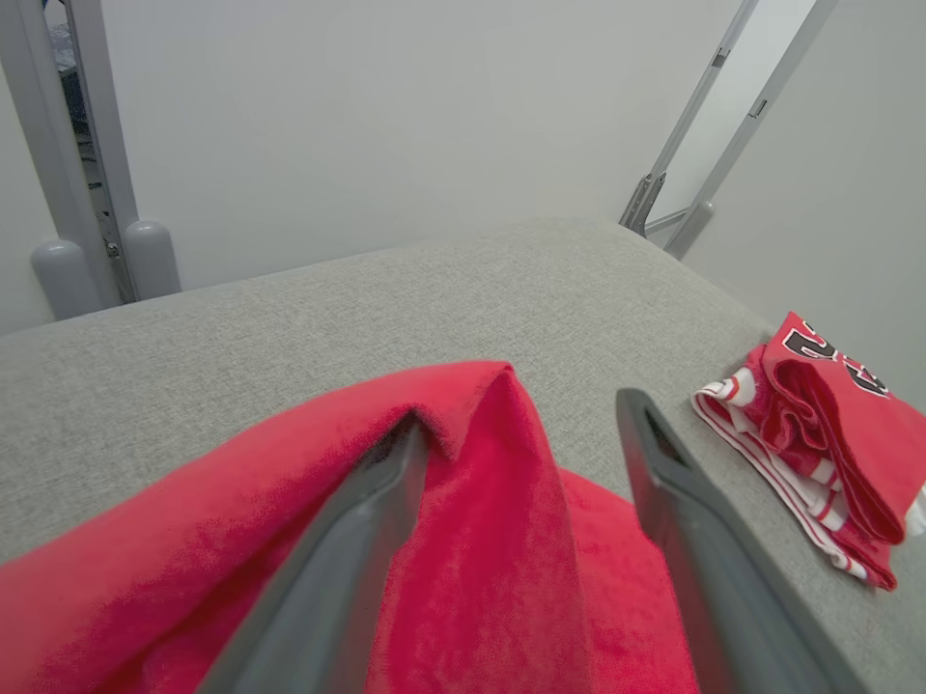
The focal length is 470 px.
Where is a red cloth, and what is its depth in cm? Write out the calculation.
Position in the image: (826, 411)
Endpoints: (747, 366), (912, 501)
Size in the image = sqrt((912 - 747)^2 + (501 - 366)^2) = 213 px
True size ≈ 11.3 cm
Distance from the camera = focal length * true size / size in the image = 470 * 11.3 / 213 = 24.9 cm
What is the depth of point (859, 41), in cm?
72.5
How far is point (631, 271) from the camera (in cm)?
45.6
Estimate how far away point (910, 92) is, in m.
0.70
